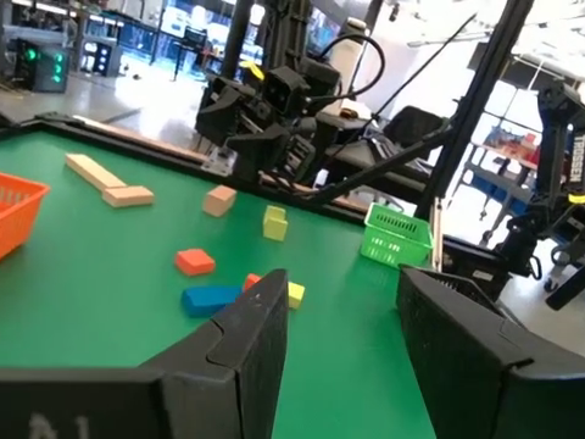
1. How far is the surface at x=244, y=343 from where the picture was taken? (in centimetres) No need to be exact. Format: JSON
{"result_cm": 7}
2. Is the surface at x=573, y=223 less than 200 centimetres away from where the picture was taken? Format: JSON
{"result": true}
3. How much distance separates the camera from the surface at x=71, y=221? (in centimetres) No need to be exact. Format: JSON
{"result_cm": 46}
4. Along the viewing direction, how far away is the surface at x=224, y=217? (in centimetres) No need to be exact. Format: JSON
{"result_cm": 60}
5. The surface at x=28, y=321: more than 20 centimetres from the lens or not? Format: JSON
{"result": true}
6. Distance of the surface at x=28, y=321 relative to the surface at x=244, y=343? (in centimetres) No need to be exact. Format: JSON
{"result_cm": 31}
